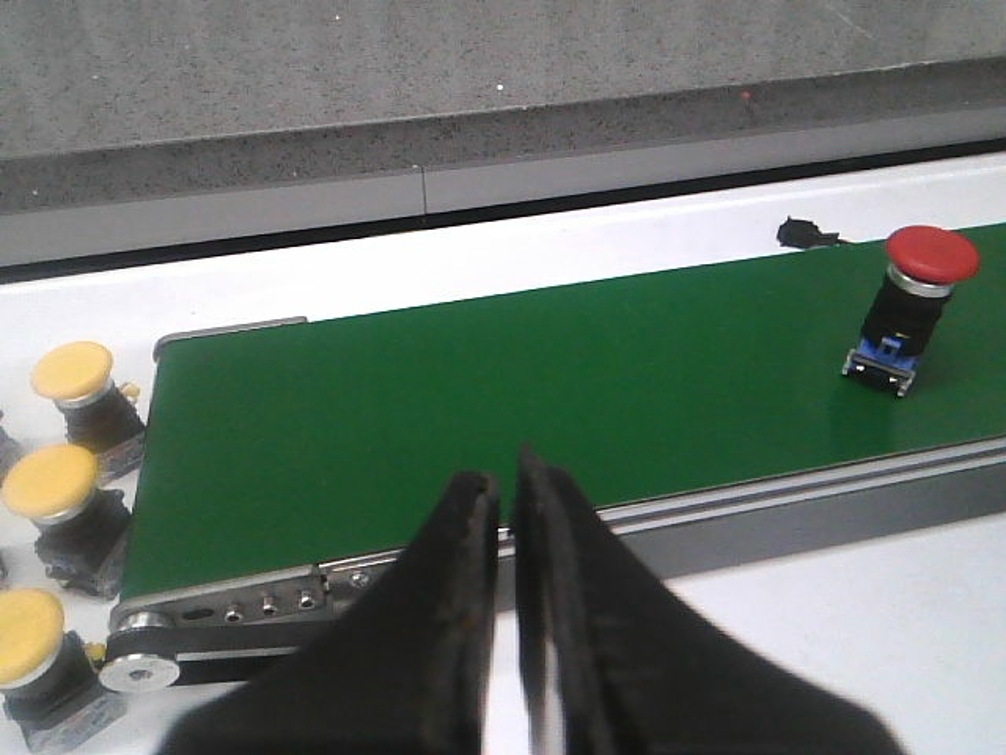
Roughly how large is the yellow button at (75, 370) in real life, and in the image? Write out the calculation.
Physical span ≈ 3.7 cm
Endpoints: (33, 370), (110, 370)
Span in pixels = 110 - 33 = 77 px
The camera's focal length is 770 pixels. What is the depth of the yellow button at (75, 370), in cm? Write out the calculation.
Distance = focal length × physical span / span in pixels = 770 × 3.7 / 77 = 37.0 cm
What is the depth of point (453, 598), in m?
0.08
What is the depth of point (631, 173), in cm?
61.2
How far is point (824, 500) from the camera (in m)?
0.36
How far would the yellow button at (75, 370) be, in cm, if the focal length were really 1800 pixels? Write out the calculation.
Distance = focal length × physical span / span in pixels = 1800 × 3.7 / 77 = 86.5 cm
